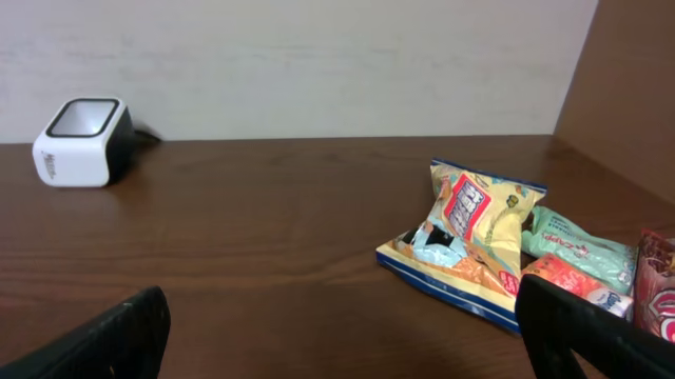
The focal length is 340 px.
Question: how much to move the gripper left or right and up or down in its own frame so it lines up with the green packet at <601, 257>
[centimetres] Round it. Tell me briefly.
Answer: Go 25cm to the right and 12cm down.

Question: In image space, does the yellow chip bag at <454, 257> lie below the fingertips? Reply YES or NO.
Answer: NO.

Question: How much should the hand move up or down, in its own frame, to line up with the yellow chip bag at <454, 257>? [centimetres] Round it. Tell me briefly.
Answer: The gripper should go 10cm down.

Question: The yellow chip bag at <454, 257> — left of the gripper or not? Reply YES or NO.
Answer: NO.

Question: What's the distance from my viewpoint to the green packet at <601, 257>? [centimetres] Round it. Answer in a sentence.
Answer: The camera is separated from the green packet at <601, 257> by 32cm.

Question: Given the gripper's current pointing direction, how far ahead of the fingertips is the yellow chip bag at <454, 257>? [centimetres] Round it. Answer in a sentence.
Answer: Along the gripper's pointing direction, the yellow chip bag at <454, 257> lies ahead of the fingertips by 16cm.

